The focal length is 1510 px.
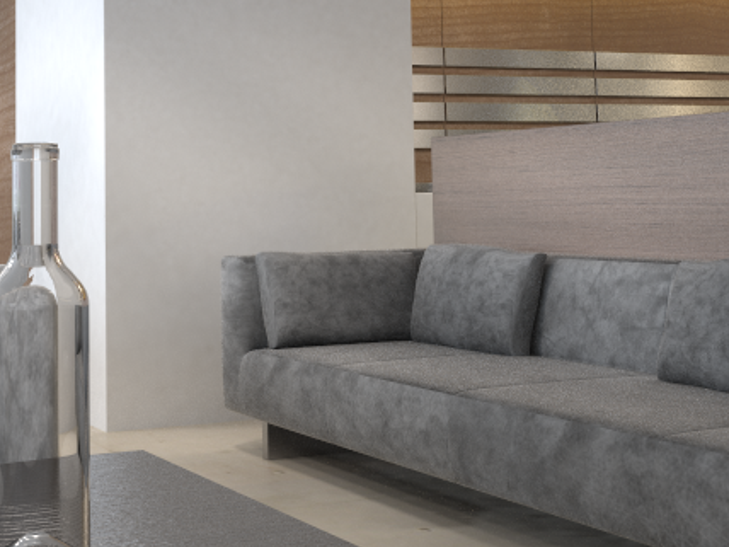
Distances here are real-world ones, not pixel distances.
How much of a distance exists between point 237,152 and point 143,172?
37cm

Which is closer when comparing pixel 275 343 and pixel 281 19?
pixel 275 343

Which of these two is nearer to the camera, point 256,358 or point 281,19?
point 256,358

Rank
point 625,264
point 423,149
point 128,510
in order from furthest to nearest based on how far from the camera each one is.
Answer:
point 423,149, point 625,264, point 128,510

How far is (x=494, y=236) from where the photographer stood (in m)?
4.97

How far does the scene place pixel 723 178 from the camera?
3.96 meters

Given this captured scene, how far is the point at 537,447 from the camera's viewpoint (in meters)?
3.30

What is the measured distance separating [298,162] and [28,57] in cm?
140

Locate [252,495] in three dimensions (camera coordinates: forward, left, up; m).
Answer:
(4.22, 0.31, -0.60)

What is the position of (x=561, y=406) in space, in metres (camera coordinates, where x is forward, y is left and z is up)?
(3.35, -0.43, -0.28)

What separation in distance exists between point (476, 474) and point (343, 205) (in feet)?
7.70

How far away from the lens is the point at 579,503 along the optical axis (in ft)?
10.4

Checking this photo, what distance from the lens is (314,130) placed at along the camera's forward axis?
5.69 m

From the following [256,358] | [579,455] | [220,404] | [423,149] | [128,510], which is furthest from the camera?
[423,149]

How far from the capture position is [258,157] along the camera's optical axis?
5587 millimetres

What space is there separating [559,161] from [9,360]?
4.00m

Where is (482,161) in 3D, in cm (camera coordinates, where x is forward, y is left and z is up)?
(501, -39, 37)

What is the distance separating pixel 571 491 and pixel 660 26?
5.24m

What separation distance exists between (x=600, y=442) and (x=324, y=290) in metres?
1.81

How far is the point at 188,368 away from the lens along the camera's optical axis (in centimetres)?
550

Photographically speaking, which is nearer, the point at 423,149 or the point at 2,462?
the point at 2,462

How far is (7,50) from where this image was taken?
21.7 ft

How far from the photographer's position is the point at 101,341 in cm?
540
